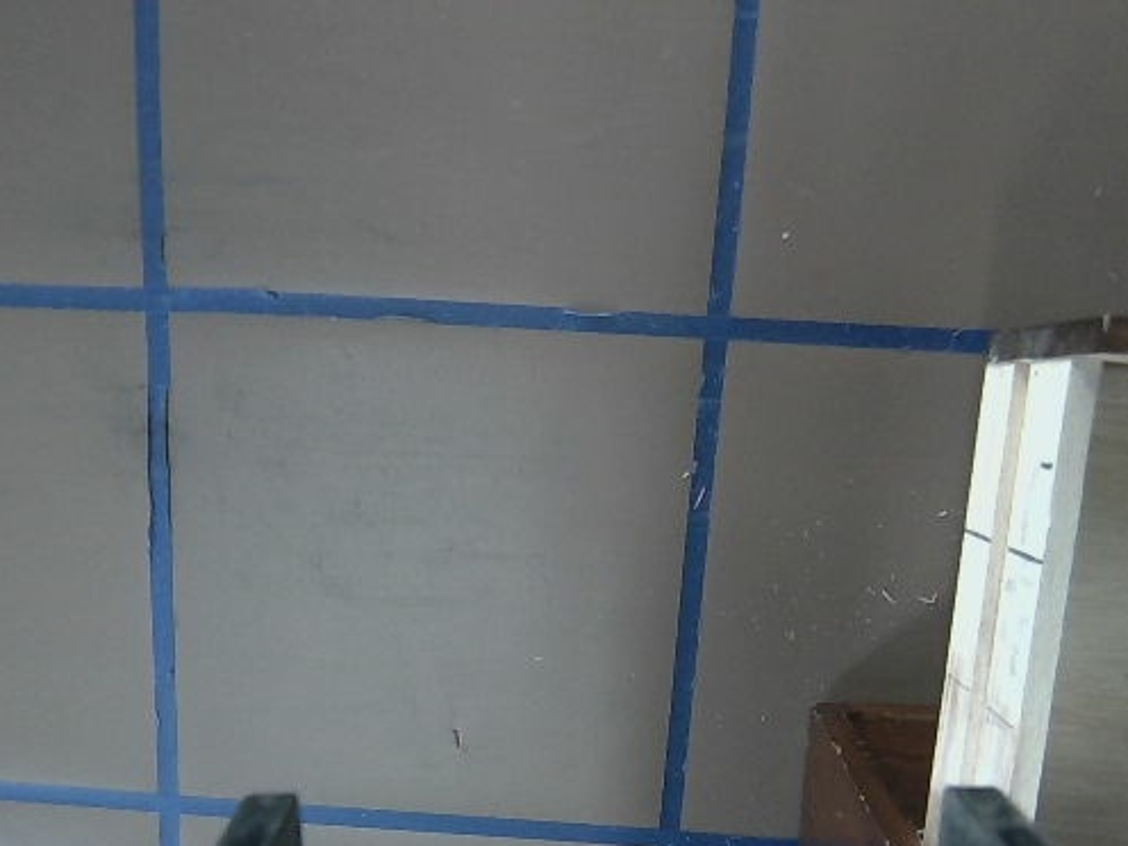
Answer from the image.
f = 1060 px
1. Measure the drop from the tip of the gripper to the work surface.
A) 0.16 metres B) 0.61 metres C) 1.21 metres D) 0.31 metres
D)
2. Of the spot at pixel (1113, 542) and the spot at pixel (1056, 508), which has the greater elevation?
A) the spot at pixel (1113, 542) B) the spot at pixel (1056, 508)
B)
